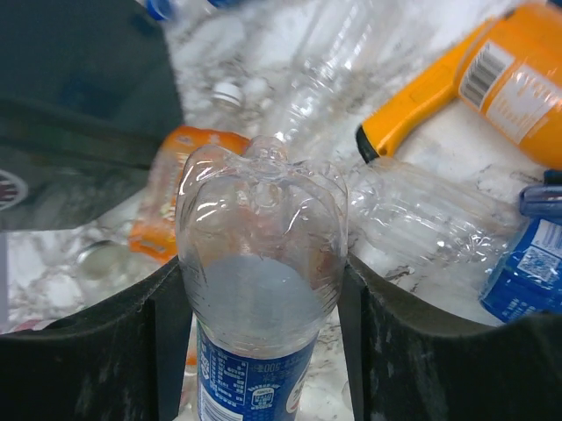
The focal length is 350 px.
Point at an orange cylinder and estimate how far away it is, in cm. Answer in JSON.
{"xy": [413, 105], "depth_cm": 24.8}
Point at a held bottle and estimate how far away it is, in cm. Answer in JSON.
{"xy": [259, 264], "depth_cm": 11.3}
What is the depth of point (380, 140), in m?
0.26
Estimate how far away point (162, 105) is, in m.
0.38
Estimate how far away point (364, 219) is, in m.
0.28
